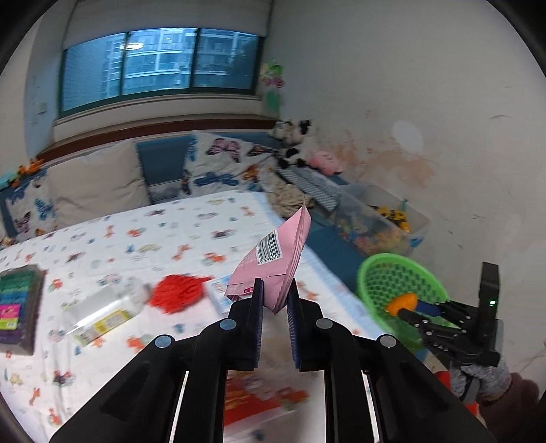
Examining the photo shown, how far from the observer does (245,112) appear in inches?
73.03

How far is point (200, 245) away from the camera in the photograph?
0.431 meters

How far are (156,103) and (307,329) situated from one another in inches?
78.70

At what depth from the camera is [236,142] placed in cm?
120.0

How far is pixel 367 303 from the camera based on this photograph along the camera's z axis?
1.127 feet

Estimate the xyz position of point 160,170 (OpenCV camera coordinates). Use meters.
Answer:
(-0.663, -0.365, 1.092)

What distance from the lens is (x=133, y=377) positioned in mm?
46

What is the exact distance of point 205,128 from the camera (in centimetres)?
137.5

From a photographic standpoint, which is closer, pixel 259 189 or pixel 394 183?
pixel 394 183

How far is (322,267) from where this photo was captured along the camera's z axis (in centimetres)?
42.4

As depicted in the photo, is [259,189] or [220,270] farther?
[259,189]

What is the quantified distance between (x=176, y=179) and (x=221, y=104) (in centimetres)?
104.0

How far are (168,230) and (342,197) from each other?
0.796 metres

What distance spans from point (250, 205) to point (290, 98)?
1.381 meters

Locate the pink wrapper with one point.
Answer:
(273, 259)

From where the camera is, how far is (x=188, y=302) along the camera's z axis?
0.936 feet

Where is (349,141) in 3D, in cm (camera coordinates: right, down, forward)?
(48.6, -56.5, 116.8)

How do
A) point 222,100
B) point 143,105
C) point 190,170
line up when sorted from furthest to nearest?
point 222,100, point 143,105, point 190,170
